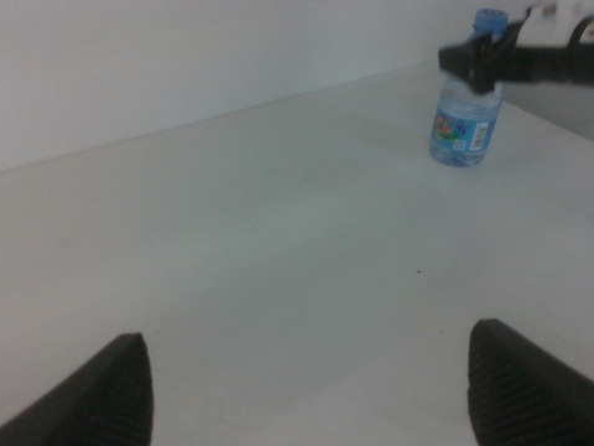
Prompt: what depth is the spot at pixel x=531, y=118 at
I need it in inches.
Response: 29.4in

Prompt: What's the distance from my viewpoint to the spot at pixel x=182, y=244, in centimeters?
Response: 50.7cm

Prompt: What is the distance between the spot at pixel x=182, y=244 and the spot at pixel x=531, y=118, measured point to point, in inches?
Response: 20.0in

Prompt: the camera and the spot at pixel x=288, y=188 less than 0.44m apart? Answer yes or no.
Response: no

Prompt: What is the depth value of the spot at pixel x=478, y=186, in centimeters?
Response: 60.6cm

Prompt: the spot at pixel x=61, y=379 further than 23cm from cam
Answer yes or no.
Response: yes

